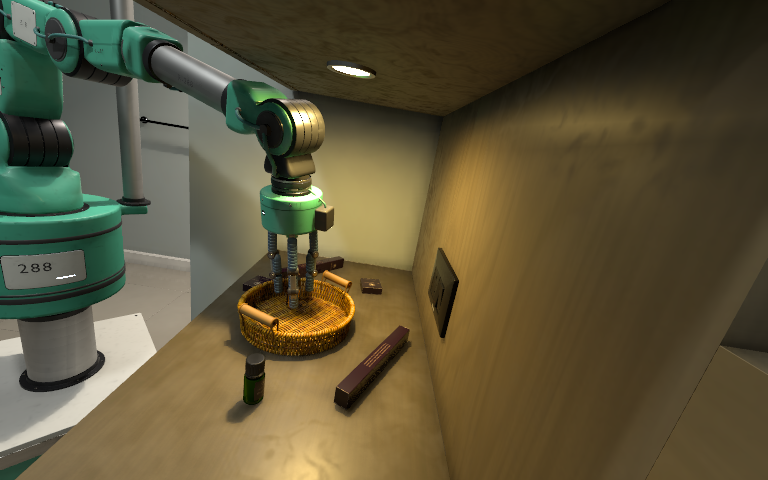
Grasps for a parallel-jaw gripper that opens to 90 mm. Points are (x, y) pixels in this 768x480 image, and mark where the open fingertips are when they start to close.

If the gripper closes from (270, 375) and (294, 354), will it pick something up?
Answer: No

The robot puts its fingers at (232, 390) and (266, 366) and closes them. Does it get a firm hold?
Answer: Yes

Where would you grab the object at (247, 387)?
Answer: [[234, 382], [273, 378]]

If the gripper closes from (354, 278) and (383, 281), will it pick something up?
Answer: No

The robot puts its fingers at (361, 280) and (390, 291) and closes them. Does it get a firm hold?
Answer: No

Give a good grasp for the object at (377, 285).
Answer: [[356, 287], [383, 289]]

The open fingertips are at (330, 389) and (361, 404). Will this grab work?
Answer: No

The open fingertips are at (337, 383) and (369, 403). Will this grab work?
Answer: No

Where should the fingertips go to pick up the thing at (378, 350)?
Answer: [[363, 356], [393, 371]]

